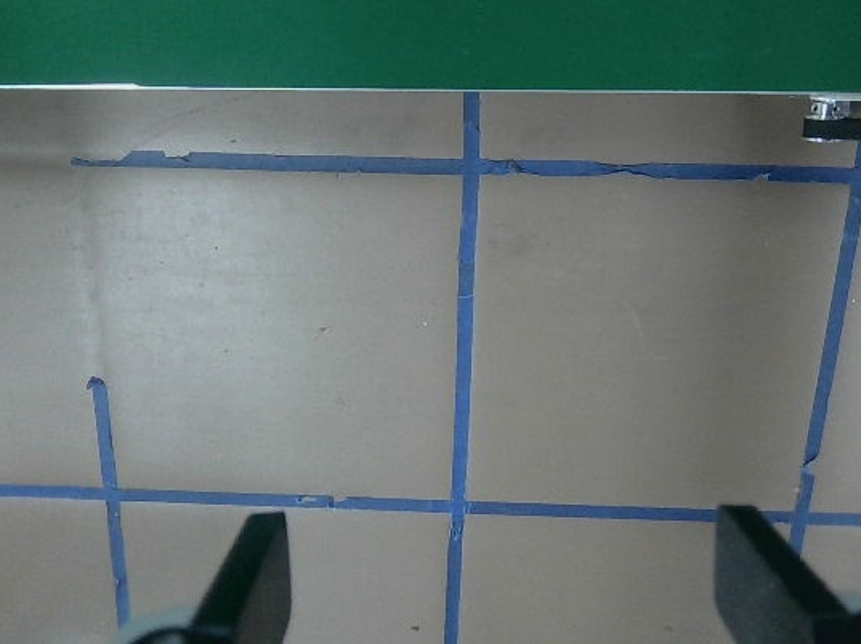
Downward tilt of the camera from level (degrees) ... 69 degrees
